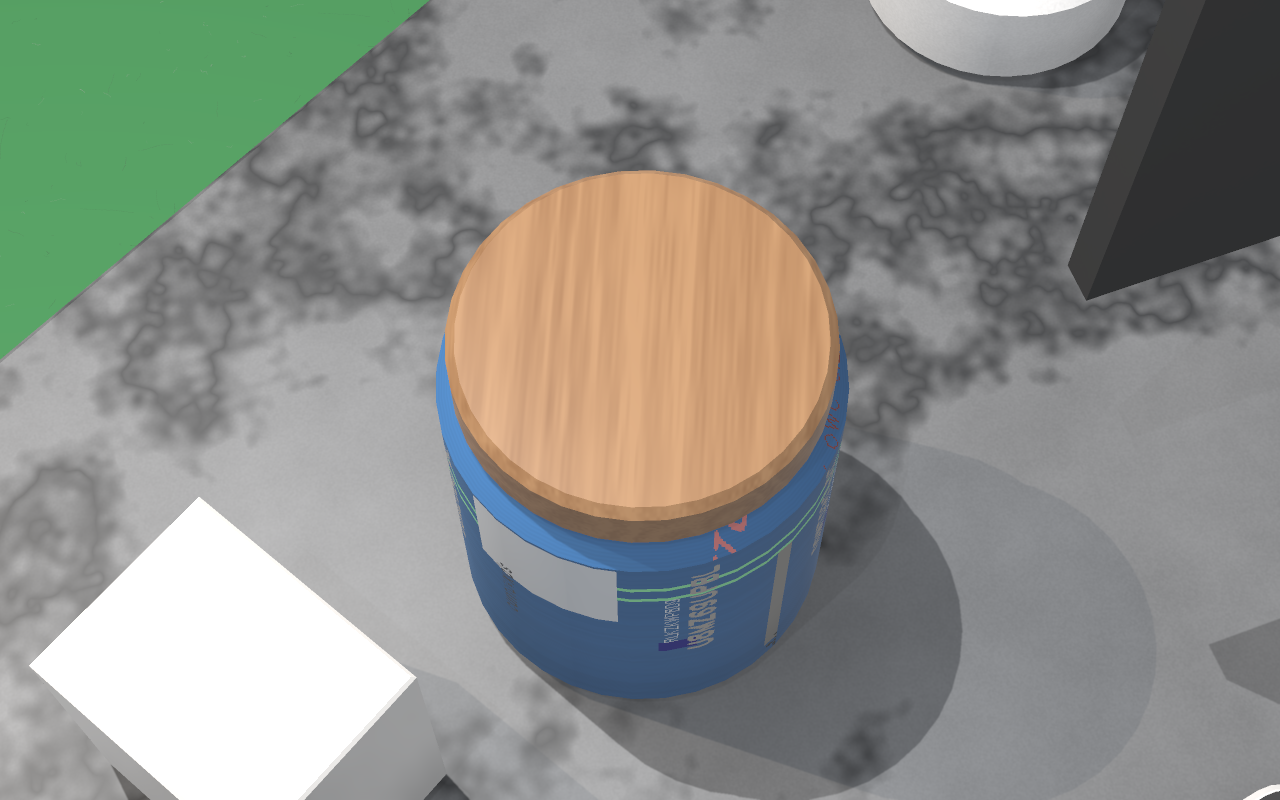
| the spot at (893, 288) vs the box located at (237, 681) nearer | The box located at (237, 681) |
| the spot at (172, 99) vs the jar located at (642, 429) nearer | The jar located at (642, 429) |
| the spot at (951, 128) vs the spot at (162, 679) nearer | The spot at (162, 679) |
| the spot at (94, 755) observed depth | 0.485 m |
| the spot at (579, 628) range from camera | 0.447 m |
| measured distance the spot at (951, 128) to the jar located at (642, 429) | 0.195 m |
